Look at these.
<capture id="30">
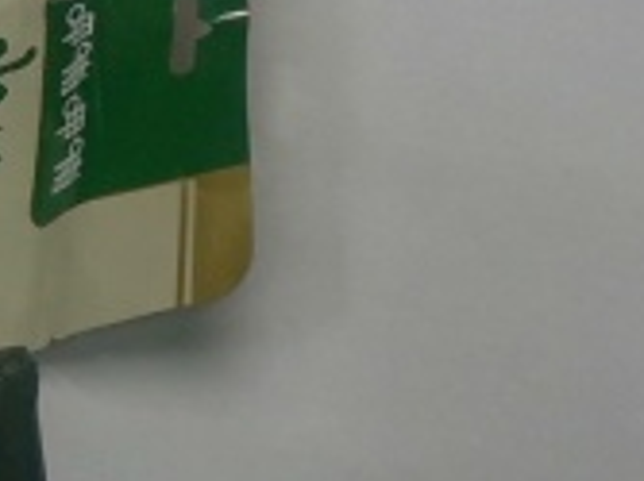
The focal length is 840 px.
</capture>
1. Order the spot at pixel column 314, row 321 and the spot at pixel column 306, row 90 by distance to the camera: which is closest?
spot at pixel column 314, row 321
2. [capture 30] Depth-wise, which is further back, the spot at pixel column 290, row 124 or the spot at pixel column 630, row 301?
spot at pixel column 290, row 124
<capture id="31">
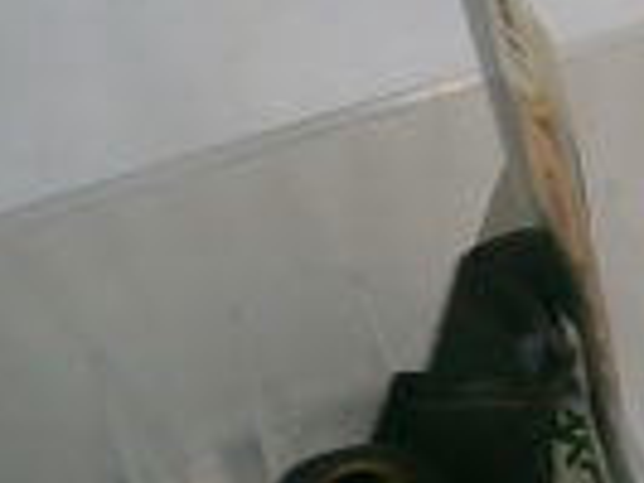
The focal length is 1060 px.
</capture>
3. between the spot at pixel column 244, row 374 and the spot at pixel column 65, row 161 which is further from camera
spot at pixel column 65, row 161
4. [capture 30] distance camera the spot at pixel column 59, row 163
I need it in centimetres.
17.2
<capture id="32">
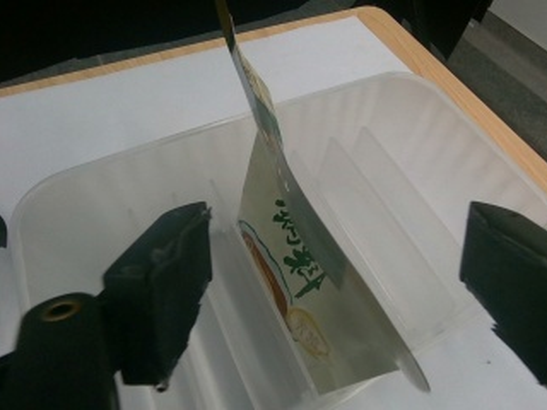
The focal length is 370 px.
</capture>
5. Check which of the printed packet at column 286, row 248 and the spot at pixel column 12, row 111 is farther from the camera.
spot at pixel column 12, row 111
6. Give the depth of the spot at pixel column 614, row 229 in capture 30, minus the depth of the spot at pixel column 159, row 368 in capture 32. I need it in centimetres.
9.9
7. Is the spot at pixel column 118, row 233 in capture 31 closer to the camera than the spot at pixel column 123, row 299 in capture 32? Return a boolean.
False
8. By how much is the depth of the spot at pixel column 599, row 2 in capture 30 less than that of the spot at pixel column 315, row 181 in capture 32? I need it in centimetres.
5.3
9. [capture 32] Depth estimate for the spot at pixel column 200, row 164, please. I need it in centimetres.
21.2
